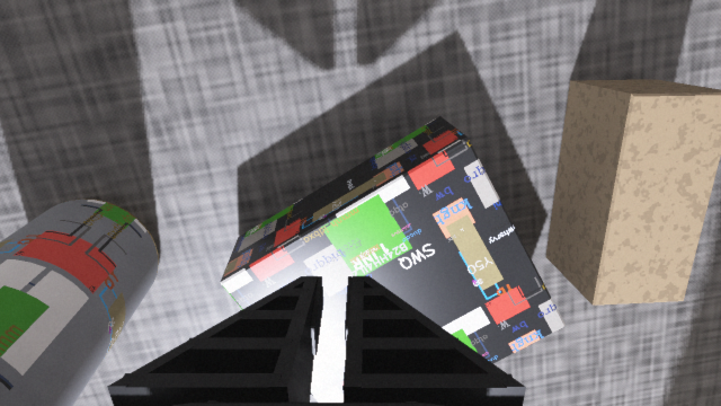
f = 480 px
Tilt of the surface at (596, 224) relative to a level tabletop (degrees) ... 90 deg
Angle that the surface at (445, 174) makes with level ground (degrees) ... 0 deg
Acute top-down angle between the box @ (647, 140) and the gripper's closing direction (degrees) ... 90 deg
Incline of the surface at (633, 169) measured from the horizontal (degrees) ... 0 deg
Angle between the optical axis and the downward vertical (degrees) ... 20 deg
